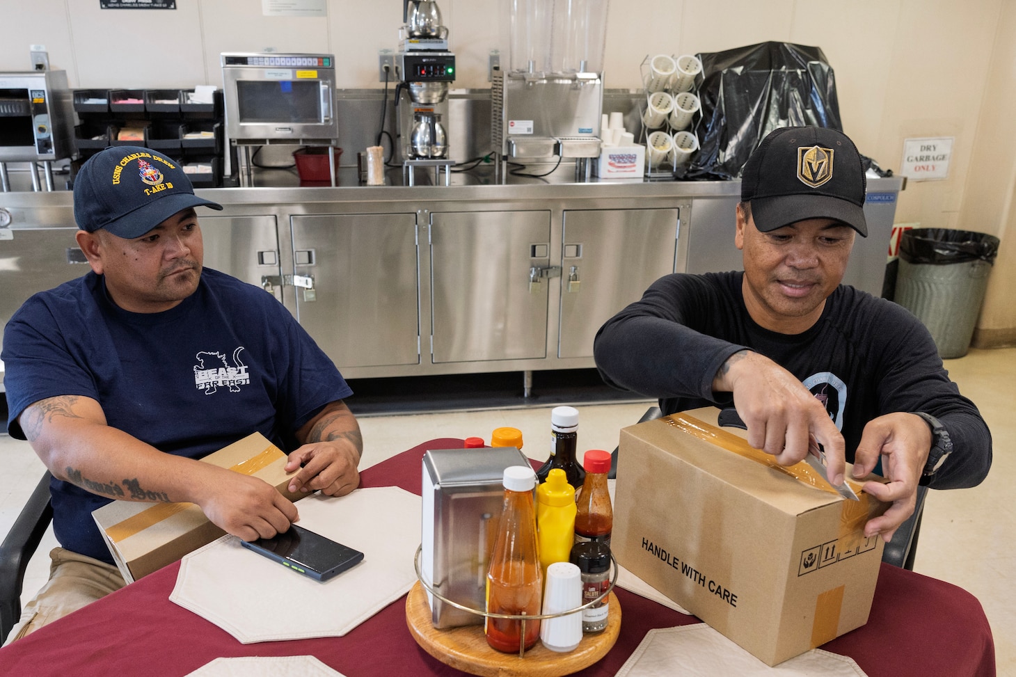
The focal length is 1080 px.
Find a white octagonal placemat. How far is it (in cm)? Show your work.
Position in the image: (302, 597)
Edge pixels: (188, 609), (417, 534)
Size in the image = √((417 − 188)² + (609 − 534)²) = 241 px
Physical size ≈ 28.8 cm
Distance = focal length × physical size / size in the image = 1080 × 28.8 / 241 = 129.1 cm
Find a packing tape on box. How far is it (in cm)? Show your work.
Position in the image: (795, 471)
Edge pixels: (673, 414), (870, 518)
Size in the image = √((870 − 673)² + (518 − 414)²) = 223 px
Physical size ≈ 24.5 cm
Distance = focal length × physical size / size in the image = 1080 × 24.5 / 223 = 118.7 cm
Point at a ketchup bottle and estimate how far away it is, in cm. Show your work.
Position in the image: (514, 567)
Edge pixels: (510, 652), (520, 465)
Size in the image = √((520 − 510)² + (652 − 465)²) = 187 px
Physical size ≈ 19.1 cm
Distance = focal length × physical size / size in the image = 1080 × 19.1 / 187 = 110.3 cm
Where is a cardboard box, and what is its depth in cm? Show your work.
Position in the image: (742, 537)
Edge pixels: (618, 456), (866, 616)
Size in the image = √((866 − 618)² + (616 − 456)²) = 295 px
Physical size ≈ 32.3 cm
Distance = focal length × physical size / size in the image = 1080 × 32.3 / 295 = 118.3 cm
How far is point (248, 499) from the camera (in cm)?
137.9
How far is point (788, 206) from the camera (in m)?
1.459
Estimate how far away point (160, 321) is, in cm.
165.8
